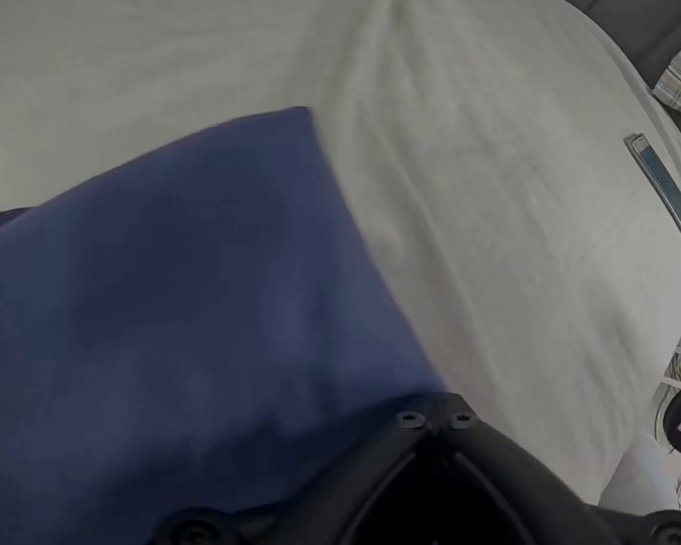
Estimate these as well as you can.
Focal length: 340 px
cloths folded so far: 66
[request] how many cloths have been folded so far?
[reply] 66 cloths
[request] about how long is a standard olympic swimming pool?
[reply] an olympic swimming pool is 50 meters long.
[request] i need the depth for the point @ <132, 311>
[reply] about 0.116 meters
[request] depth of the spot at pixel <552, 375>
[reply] about 0.149 meters
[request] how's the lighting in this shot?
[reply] pretty dim and muted
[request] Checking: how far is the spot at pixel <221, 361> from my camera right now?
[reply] about 0.118 meters
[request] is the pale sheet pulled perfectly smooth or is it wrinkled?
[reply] it's a bit wrinkled, with soft creases running through it.
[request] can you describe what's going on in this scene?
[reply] a black gripper is at the bottom of the view, right over a piece of dark blue fabric lying on a pale, sheet-like surface. a slim phone-like object sits near the right edge, with a bit of plaid cloth above it and some partly visible clutter lower down.
